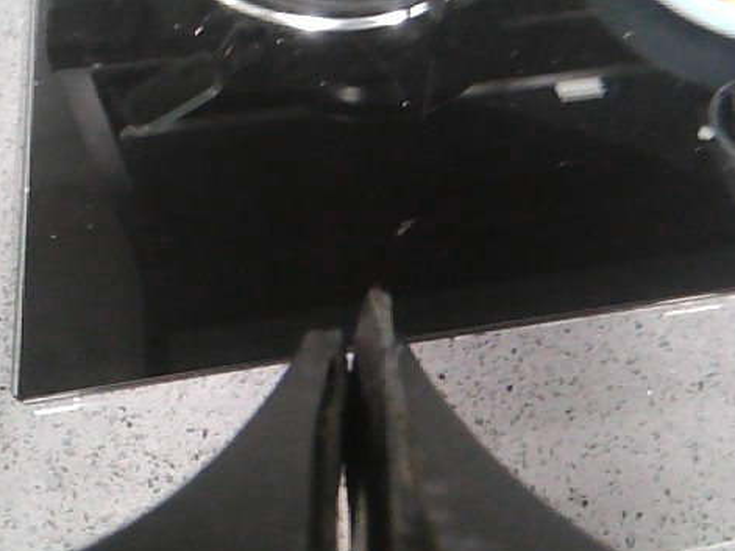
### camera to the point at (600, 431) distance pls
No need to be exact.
0.28 m

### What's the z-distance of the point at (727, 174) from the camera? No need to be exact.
0.32 m

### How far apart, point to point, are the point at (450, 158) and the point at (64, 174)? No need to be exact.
0.16 m

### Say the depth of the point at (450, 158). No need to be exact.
0.32 m

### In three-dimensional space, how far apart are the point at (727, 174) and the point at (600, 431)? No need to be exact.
0.13 m

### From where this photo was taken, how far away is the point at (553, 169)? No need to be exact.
0.32 m

